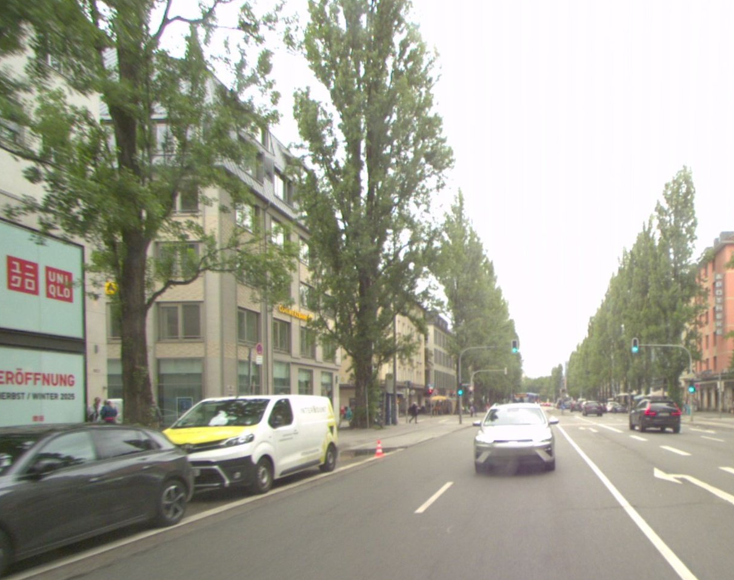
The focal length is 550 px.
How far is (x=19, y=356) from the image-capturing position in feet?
73.8

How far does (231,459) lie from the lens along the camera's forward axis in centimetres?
1005

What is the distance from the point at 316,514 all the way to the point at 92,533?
2976 millimetres

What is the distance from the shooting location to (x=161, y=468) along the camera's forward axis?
319 inches

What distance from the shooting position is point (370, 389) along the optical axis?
33.4 m

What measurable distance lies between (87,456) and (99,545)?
102 centimetres

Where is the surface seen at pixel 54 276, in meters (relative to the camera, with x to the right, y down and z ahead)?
(-10.51, -0.11, 24.40)

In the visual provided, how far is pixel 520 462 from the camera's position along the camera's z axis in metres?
10.5

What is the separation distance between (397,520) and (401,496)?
2160 mm

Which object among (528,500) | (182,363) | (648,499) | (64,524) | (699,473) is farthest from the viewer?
(182,363)

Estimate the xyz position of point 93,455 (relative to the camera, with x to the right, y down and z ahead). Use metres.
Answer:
(-2.98, 1.95, 7.22)

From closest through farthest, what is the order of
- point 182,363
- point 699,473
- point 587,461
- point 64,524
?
point 64,524 → point 699,473 → point 587,461 → point 182,363

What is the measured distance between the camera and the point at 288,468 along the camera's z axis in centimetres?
1135

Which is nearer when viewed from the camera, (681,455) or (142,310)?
(681,455)

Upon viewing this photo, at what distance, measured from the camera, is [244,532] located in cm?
791

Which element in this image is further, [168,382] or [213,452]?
[168,382]

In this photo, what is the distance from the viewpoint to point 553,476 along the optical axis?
428 inches

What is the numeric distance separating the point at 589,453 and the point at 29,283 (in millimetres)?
19774

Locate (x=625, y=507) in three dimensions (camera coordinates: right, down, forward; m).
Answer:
(3.76, 3.13, 7.15)

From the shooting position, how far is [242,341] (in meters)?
38.5

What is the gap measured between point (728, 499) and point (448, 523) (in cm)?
447

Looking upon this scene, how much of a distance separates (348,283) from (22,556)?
962 inches

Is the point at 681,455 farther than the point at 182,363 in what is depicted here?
No
